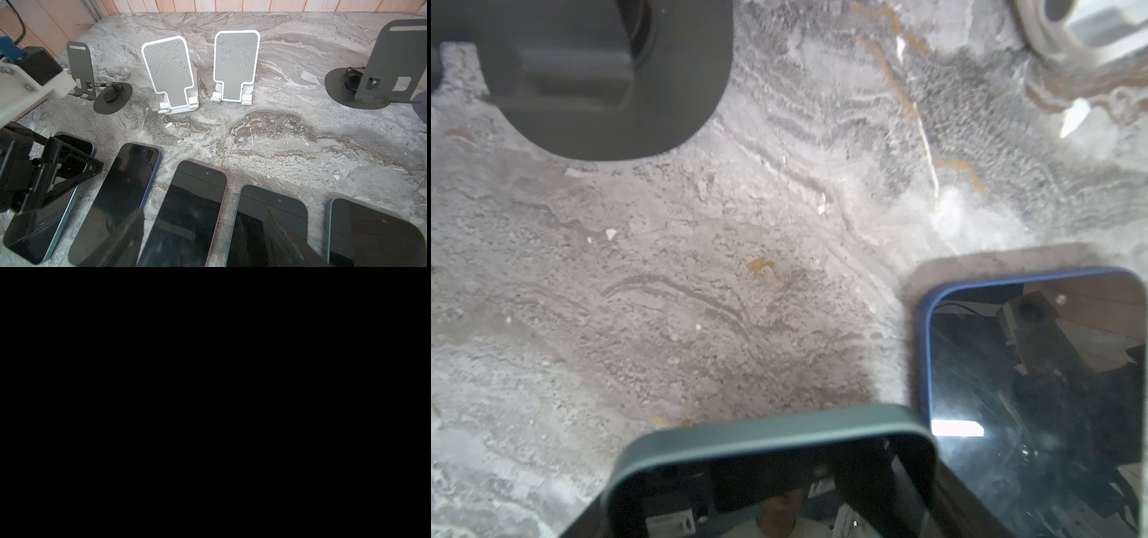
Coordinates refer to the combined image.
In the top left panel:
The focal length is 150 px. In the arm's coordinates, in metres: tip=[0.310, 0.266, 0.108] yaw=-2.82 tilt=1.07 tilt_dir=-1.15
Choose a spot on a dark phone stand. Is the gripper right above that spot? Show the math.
Dark phone stand: at (80, 67)
Going straight down, the gripper lands at: (216, 224)
Error right in the image ≈ -0.203 m
Error up in the image ≈ 0.210 m
Image right, in the arm's axes = (cos(yaw), sin(yaw)) = (cos(-2.82), sin(-2.82)) = (-0.949, -0.316)
Image up, in the arm's axes = (-sin(yaw), cos(yaw)) = (0.316, -0.949)
Move = error right × image right + error up × image up = -0.203 × (-0.949, -0.316) + 0.210 × (0.316, -0.949) = (0.259, -0.135) m
Target = tip + move = (0.310, 0.266) + (0.259, -0.135) = (0.569, 0.131) m
Distance to move = √(0.259² + (-0.135)²) = 0.292 m
Lined up (within 0.02 m)? 0.292 ≥ 0.02, so no
